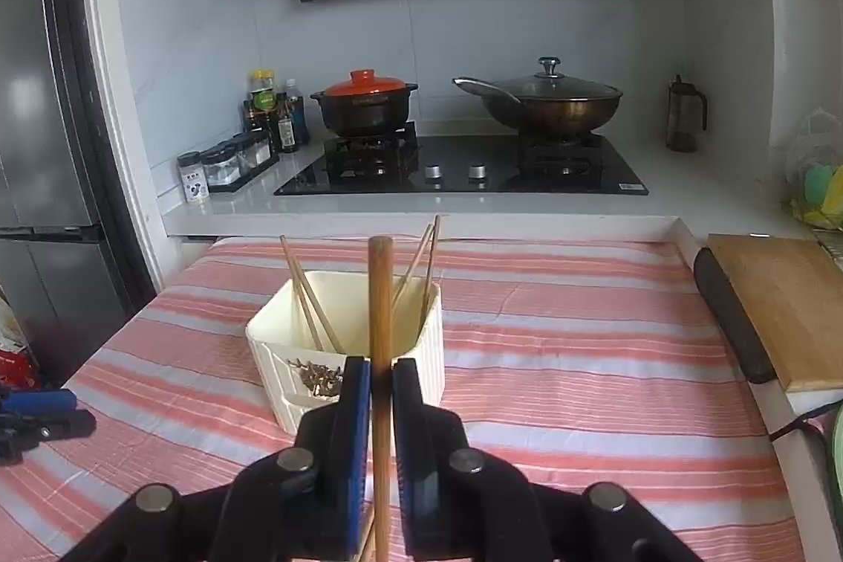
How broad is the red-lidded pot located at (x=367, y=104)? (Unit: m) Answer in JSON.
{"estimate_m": 0.203}
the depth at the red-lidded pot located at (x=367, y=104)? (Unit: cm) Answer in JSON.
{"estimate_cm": 96.2}
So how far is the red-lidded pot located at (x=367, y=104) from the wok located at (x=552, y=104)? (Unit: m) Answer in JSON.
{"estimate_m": 0.395}
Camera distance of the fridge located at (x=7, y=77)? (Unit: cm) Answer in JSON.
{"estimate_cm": 84.0}
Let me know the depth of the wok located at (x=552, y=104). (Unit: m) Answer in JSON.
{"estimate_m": 0.795}
